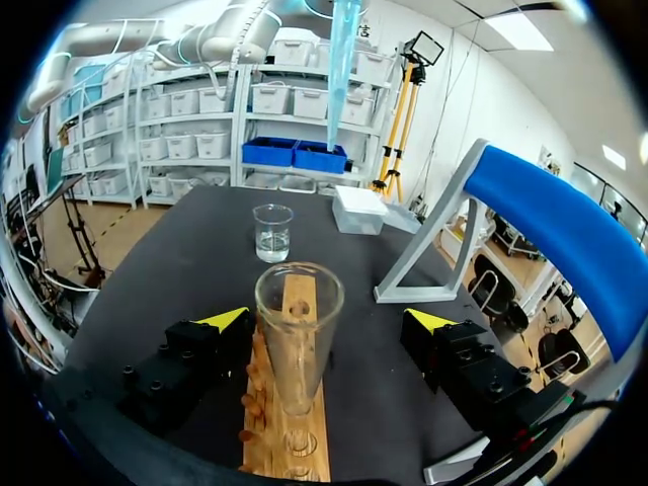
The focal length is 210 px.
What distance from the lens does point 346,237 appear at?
18.45 inches

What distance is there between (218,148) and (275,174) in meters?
0.639

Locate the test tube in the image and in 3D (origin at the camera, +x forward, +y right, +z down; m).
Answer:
(299,345), at (0.062, -0.009, 0.035)

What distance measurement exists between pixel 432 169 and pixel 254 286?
8.514 ft

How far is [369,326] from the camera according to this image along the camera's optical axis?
278 mm

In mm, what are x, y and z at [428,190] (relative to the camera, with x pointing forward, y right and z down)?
(2457, 1273, -580)

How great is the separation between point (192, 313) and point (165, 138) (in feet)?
6.635

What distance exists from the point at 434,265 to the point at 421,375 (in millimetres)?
273

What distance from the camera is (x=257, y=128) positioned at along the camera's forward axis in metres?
1.913

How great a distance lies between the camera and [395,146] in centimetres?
204.0

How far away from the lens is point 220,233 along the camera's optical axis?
39.9 cm

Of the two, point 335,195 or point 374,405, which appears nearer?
point 374,405

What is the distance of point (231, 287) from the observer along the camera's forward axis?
0.968 feet

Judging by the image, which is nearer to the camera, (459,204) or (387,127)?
(459,204)

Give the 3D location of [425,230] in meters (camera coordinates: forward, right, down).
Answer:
(0.259, 0.127, -0.008)

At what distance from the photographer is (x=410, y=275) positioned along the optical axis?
1.282ft

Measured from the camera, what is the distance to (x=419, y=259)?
44.1cm

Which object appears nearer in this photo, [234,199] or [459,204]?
[459,204]
